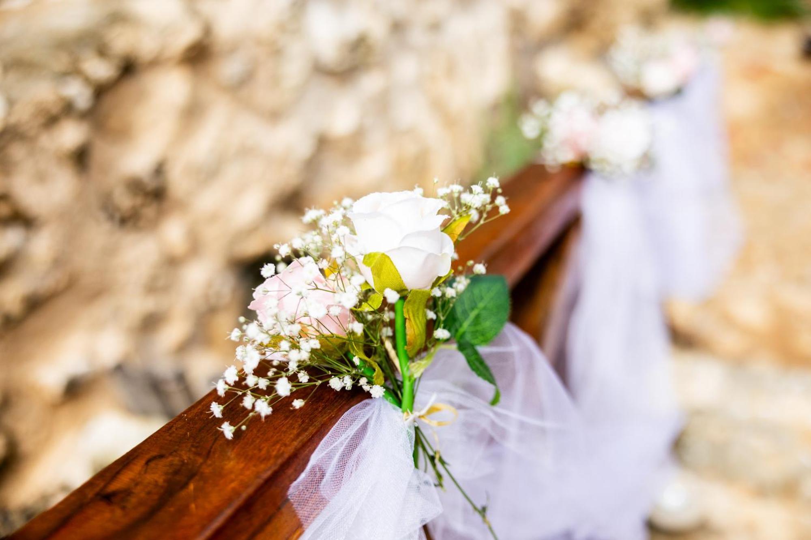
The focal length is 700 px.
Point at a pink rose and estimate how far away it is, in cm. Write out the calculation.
Position in the image: (300, 304)
Edges: (254, 290), (351, 314)
Span in the image = √((351 - 254)² + (314 - 290)²) = 100 px
True span ≈ 6.1 cm
Depth = focal length · true span / span in the image = 700 · 6.1 / 100 = 42.7 cm
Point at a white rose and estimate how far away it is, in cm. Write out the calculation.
Position in the image: (401, 236)
Edges: (352, 205), (450, 265)
Span in the image = √((450 - 352)² + (265 - 205)²) = 115 px
True span ≈ 6.7 cm
Depth = focal length · true span / span in the image = 700 · 6.7 / 115 = 40.8 cm
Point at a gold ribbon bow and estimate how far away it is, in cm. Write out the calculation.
Position in the image: (430, 412)
Edges: (403, 417), (458, 411)
Span in the image = √((458 - 403)² + (417 - 411)²) = 55 px
True span ≈ 3.7 cm
Depth = focal length · true span / span in the image = 700 · 3.7 / 55 = 47.1 cm
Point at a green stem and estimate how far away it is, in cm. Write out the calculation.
Position in the image: (403, 356)
Edges: (397, 300), (408, 412)
Span in the image = √((408 - 397)² + (412 - 300)²) = 113 px
True span ≈ 7.1 cm
Depth = focal length · true span / span in the image = 700 · 7.1 / 113 = 44.0 cm
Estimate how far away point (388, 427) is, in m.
0.437
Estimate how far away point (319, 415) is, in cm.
45.1
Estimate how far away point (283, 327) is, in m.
0.431
